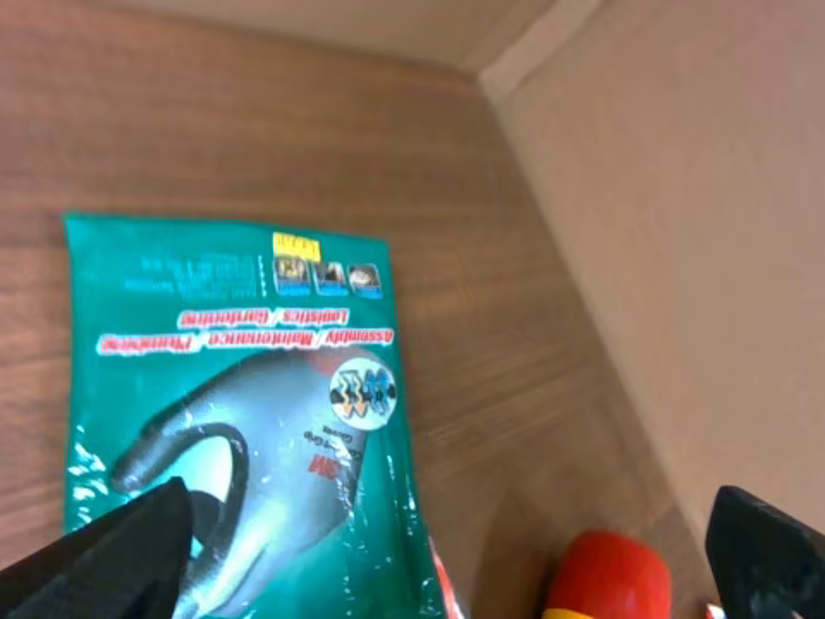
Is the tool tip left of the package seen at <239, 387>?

No

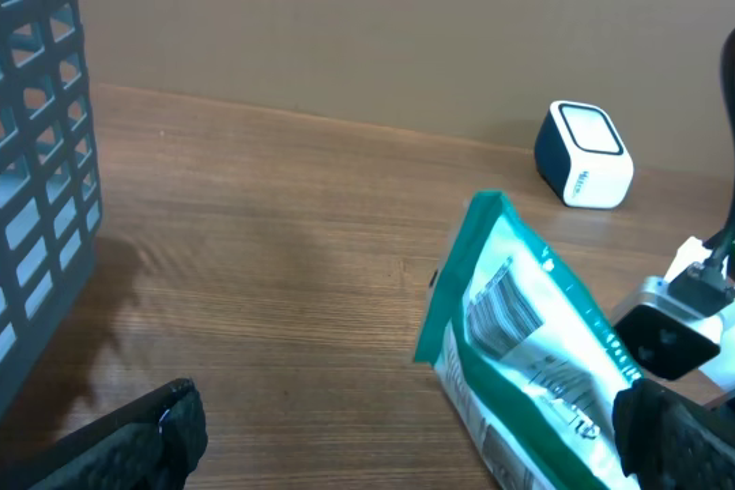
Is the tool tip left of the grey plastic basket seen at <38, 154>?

No

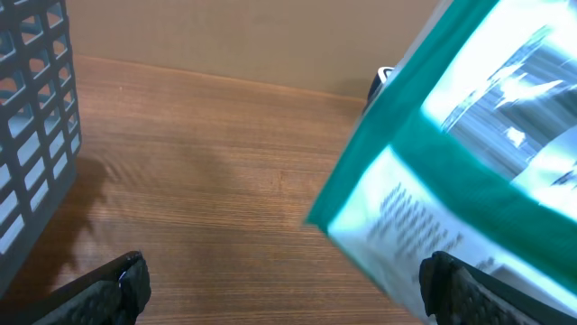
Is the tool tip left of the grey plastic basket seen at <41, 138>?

No

